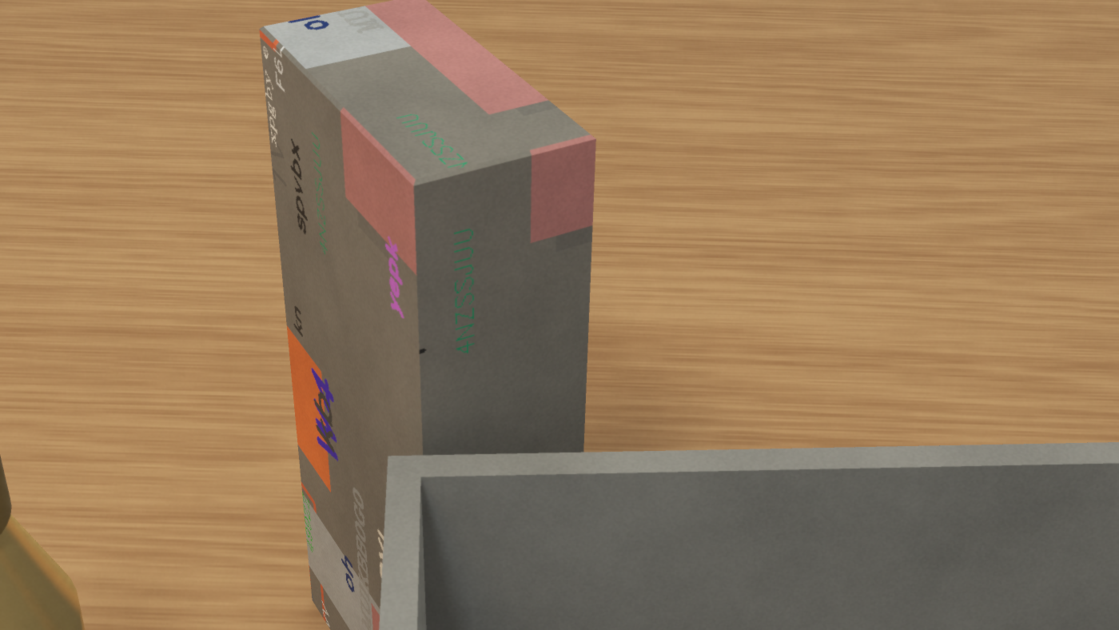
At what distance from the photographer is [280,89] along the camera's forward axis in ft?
1.164

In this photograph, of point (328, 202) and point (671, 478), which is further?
point (328, 202)

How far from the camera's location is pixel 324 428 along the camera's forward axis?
398mm

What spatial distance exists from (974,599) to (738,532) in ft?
0.193

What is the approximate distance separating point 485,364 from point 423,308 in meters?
0.024

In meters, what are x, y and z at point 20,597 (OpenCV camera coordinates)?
(-0.105, 0.055, 0.306)

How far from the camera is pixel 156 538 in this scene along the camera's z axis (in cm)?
47.9

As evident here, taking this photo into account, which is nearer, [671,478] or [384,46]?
[671,478]

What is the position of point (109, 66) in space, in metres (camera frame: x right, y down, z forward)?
(-0.212, -0.117, 0.745)

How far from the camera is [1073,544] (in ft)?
1.125

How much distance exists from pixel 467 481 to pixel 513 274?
1.71 inches

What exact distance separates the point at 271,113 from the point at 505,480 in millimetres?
107

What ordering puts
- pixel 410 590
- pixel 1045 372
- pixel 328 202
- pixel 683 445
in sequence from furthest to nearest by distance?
1. pixel 1045 372
2. pixel 683 445
3. pixel 328 202
4. pixel 410 590

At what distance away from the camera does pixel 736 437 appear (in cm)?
52.6

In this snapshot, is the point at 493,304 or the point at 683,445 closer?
the point at 493,304

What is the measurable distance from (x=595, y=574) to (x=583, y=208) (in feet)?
0.261

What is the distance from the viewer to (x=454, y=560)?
33.6 centimetres

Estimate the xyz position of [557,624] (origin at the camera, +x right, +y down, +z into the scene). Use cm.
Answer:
(0.0, 6.8, 34.8)

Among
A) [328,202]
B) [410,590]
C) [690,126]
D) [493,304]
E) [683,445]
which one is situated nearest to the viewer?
[410,590]

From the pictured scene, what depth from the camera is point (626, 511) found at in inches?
13.00

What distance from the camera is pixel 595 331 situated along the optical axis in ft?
1.885

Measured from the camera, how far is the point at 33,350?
0.557 meters

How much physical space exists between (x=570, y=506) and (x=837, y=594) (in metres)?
0.066
